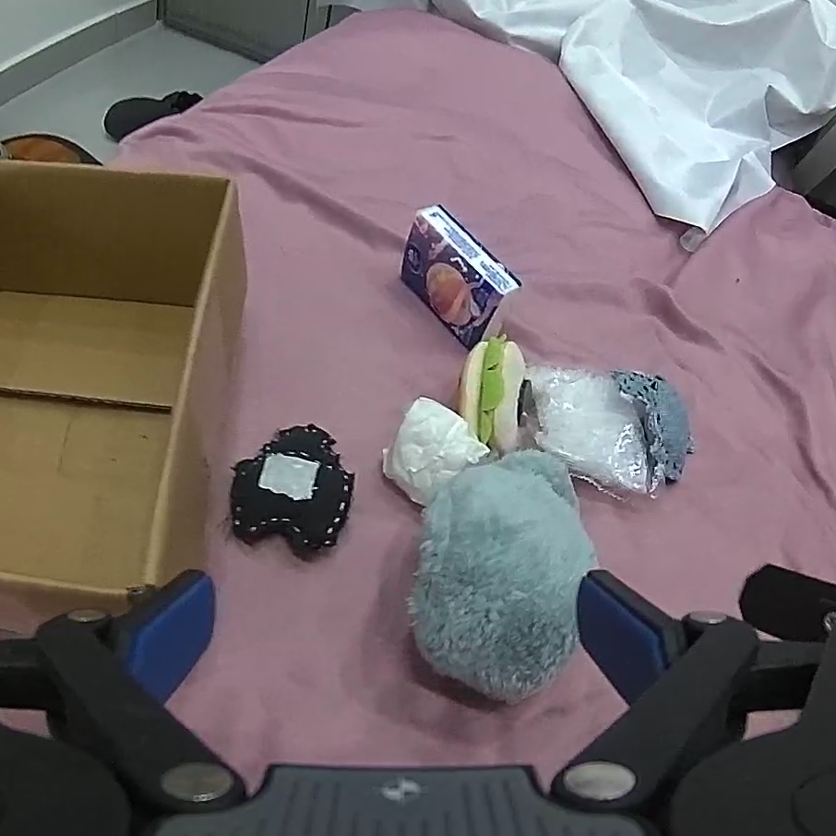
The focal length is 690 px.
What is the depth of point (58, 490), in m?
0.29
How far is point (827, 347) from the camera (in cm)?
42.7
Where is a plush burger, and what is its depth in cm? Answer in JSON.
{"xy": [492, 391], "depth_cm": 31.5}
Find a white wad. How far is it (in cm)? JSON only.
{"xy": [430, 447], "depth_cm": 30.6}
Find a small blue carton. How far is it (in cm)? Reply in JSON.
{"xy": [456, 277], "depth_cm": 36.1}
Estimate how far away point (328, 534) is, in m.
0.30
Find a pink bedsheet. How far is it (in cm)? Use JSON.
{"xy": [822, 391], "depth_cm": 40.0}
